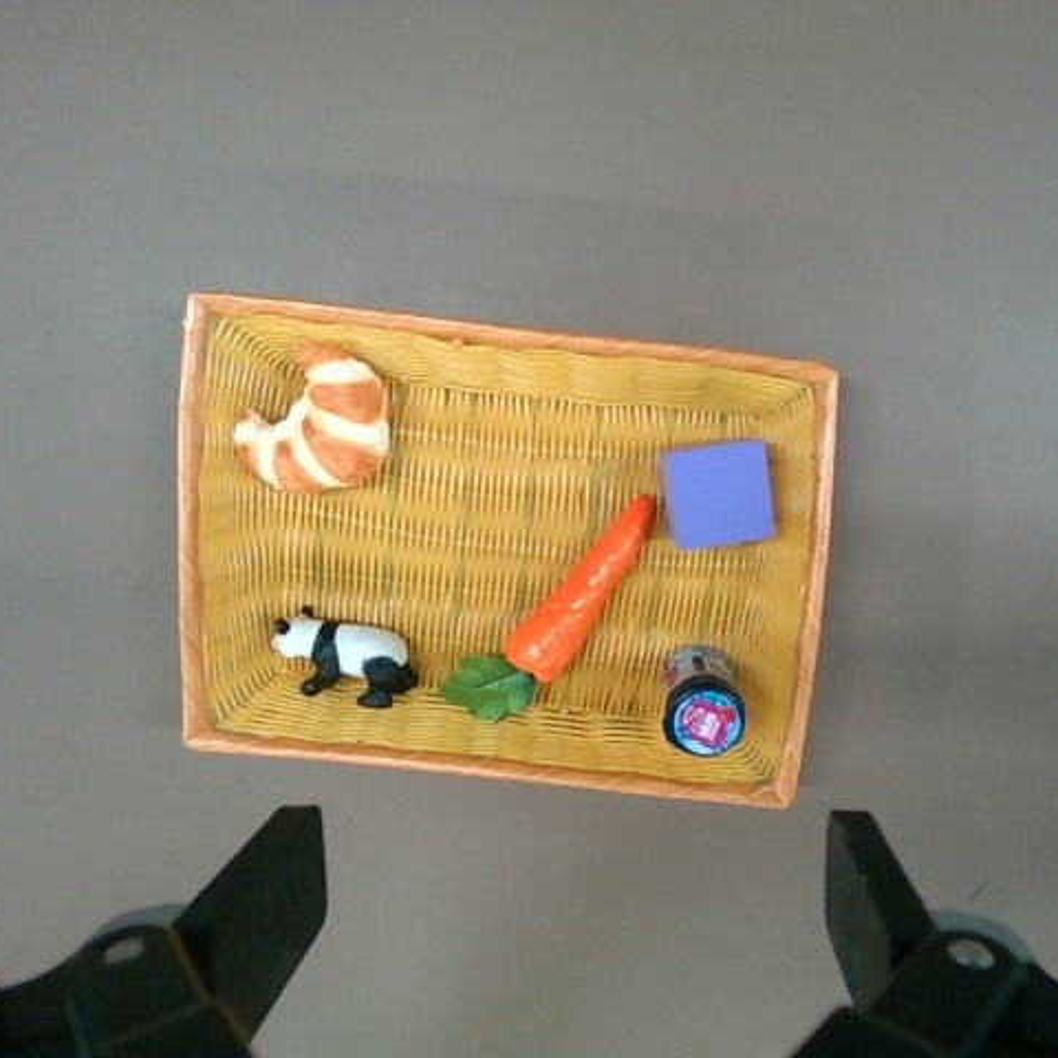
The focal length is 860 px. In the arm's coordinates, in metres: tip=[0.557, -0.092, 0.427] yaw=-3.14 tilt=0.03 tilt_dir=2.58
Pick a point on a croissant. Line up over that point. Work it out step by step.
Croissant: pixel (329, 441)
Going straight down, the gripper lands at: (600, 574)
Error right in the picture ≈ -0.164 m
Error up in the picture ≈ 0.088 m
Picture right, in the arm's axes = (cos(yaw), sin(yaw)) = (cos(-3.14), sin(-3.14)) = (-1.000, -0.002)
Picture up, in the arm's axes = (-sin(yaw), cos(yaw)) = (0.002, -1.000)
Move = error right · picture right + error up · picture up = -0.164 · (-1.000, -0.002) + 0.088 · (0.002, -1.000) = (0.164, -0.088) m
Target = tip + move = (0.557, -0.092) + (0.164, -0.088) = (0.721, -0.180) m
Length of the move = √(0.164² + (-0.088)²) = 0.186 m
Already lined up (within 0.02 m)? 0.186 ≥ 0.02, so no
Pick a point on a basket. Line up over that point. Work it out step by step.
Basket: pixel (525, 430)
Going straight down, the gripper lands at: (600, 574)
Error right in the picture ≈ -0.048 m
Error up in the picture ≈ 0.094 m
Picture right, in the arm's axes = (cos(yaw), sin(yaw)) = (cos(-3.14), sin(-3.14)) = (-1.000, -0.002)
Picture up, in the arm's axes = (-sin(yaw), cos(yaw)) = (0.002, -1.000)
Move = error right · picture right + error up · picture up = -0.048 · (-1.000, -0.002) + 0.094 · (0.002, -1.000) = (0.048, -0.094) m
Target = tip + move = (0.557, -0.092) + (0.048, -0.094) = (0.605, -0.186) m
Length of the move = √(0.048² + (-0.094)²) = 0.106 m
Already lined up (within 0.02 m)? 0.106 ≥ 0.02, so no
